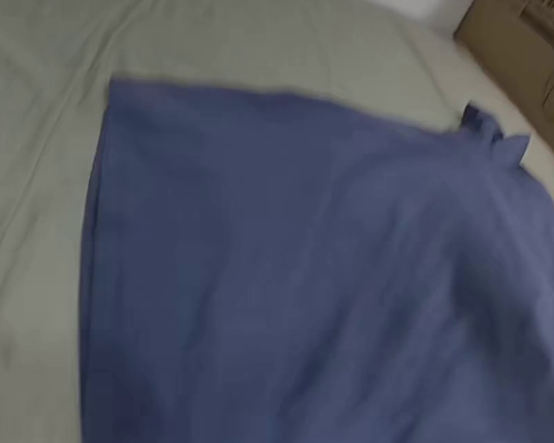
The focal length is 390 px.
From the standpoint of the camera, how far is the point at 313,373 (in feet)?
0.771

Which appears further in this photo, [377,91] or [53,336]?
[377,91]

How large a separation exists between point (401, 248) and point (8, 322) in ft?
1.023

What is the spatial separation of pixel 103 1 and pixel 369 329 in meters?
0.593

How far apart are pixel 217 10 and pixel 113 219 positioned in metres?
0.471

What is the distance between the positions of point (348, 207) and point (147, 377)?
0.743 feet

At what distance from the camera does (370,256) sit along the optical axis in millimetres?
319

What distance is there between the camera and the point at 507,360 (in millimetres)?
307

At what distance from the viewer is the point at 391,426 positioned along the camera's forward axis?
0.229 m

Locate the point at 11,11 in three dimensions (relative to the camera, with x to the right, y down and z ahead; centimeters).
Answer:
(-36.8, -35.5, 46.0)

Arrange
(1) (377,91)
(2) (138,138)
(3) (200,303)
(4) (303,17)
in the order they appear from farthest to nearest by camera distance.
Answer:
(4) (303,17), (1) (377,91), (2) (138,138), (3) (200,303)

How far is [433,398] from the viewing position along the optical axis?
0.254m

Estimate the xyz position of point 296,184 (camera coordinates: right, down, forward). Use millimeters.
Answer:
(18, -33, 345)

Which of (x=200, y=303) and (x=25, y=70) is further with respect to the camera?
(x=25, y=70)

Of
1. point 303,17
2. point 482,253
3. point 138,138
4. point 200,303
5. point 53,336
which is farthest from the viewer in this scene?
point 303,17

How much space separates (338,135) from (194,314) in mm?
270

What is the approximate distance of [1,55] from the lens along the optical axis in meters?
0.373

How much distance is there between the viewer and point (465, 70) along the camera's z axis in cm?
84.8

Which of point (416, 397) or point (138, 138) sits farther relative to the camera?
point (138, 138)

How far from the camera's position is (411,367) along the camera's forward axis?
0.868 feet

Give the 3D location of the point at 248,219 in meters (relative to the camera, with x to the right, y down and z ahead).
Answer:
(-0.021, -0.001, 0.299)

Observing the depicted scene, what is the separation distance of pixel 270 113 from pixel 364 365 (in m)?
0.268

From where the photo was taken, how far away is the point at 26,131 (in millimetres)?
296
